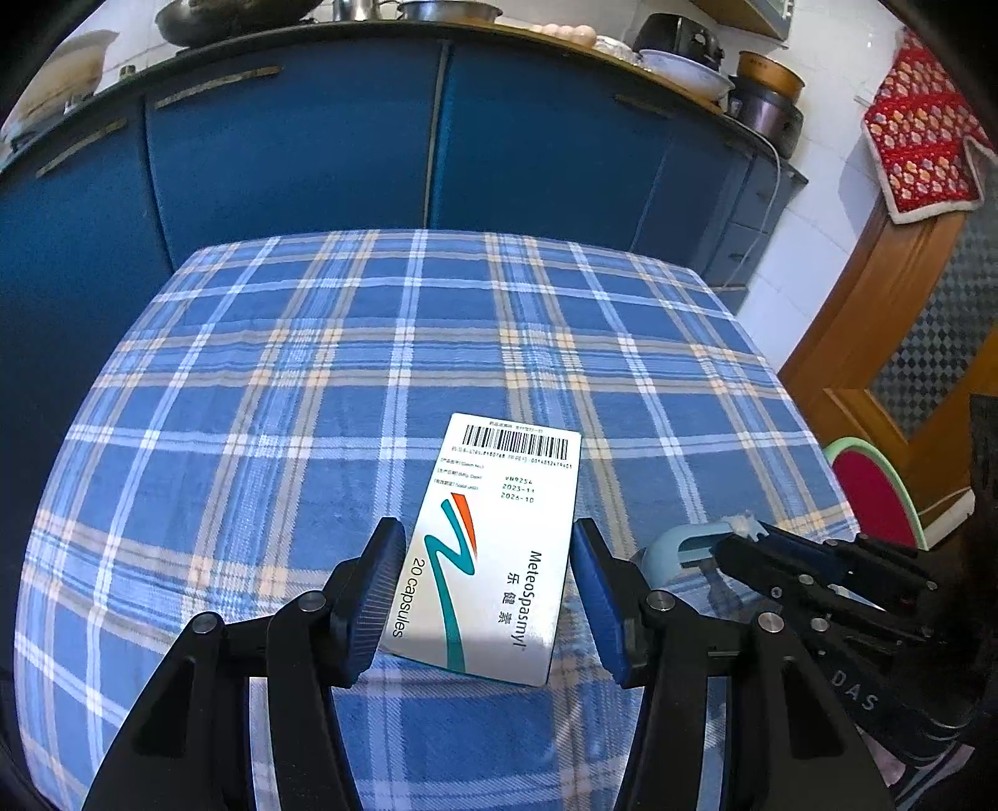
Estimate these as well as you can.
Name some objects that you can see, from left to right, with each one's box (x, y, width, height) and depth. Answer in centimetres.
- blue cabinet: [429, 44, 244, 206]; 46.0 cm
- light blue plastic object: [632, 516, 135, 74]; 13.1 cm
- blue cabinet: [634, 120, 116, 152]; 63.7 cm
- blue cabinet: [700, 223, 70, 63]; 92.6 cm
- blue cabinet: [732, 155, 70, 79]; 79.4 cm

